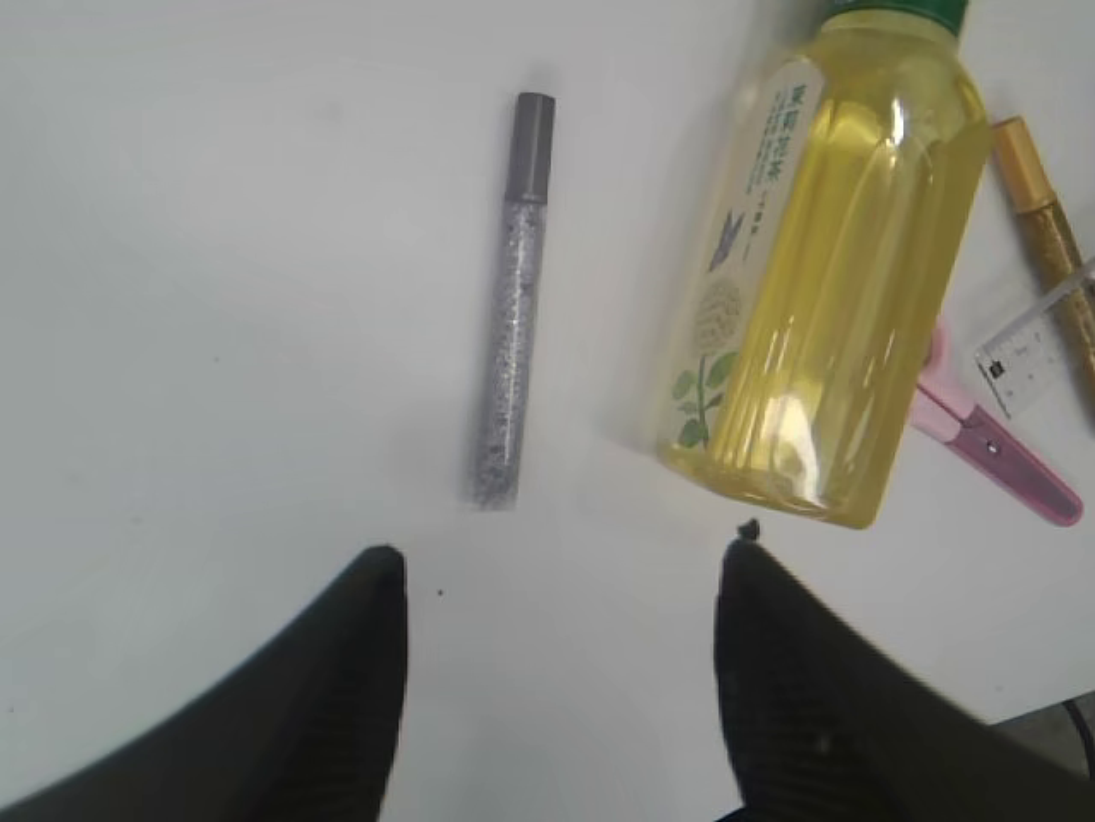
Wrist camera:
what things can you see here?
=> there's a bottle of yellow liquid, a silver glitter tube, a gold glitter tube, pink scissors, a clear piece of plastic with ruler markings and two dark gripper fingers.
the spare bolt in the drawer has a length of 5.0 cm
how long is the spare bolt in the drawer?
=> 5.0 cm
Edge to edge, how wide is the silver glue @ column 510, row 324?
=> About 1.4 cm.
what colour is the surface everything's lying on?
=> the surface is white.
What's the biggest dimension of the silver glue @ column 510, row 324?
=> About 12.7 cm.
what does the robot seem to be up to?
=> probably reaching to pick up the silver glitter tube
